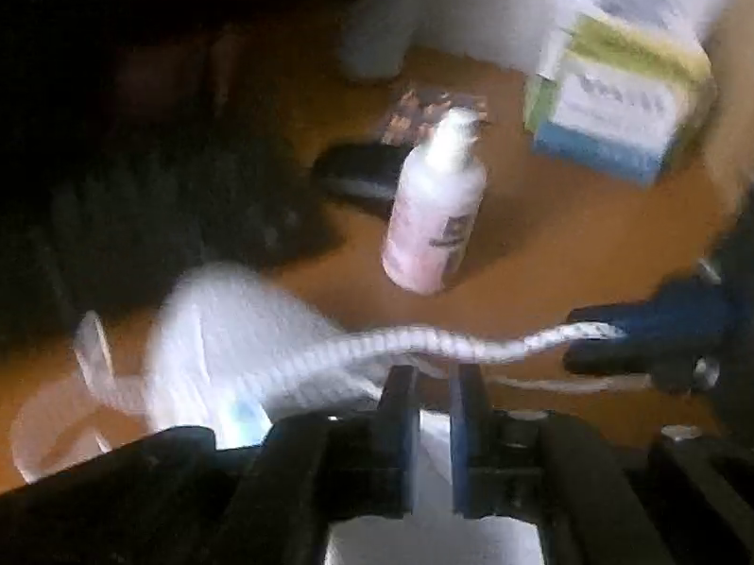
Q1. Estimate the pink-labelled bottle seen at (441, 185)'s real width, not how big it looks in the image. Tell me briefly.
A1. 4.2 cm wide.

